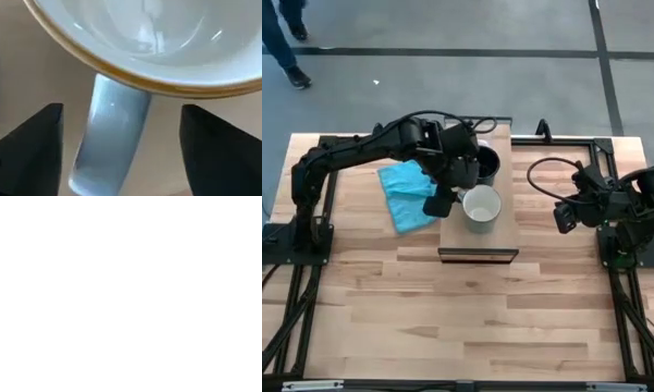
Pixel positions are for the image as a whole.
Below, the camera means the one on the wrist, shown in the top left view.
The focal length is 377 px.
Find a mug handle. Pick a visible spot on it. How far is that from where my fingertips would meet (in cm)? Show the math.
Where the fingertips would meet: at (128, 123), depth ≈ 11.0 cm
Mug handle: at (105, 137), depth ≈ 10.2 cm
Ahead = object depth - fingertip depth = 10.2 - 11.0 = -0.8 cm
Right of the fingertips ≈ -0.7 cm
Down from the fingertips ≈ 0.3 cm
Distance = √(ahead² + right² + down²) = √((-0.8)² + (-0.7)² + 0.3²) = 1.1 cm
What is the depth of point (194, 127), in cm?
9.1
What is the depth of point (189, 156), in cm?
9.7
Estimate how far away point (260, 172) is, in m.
0.065
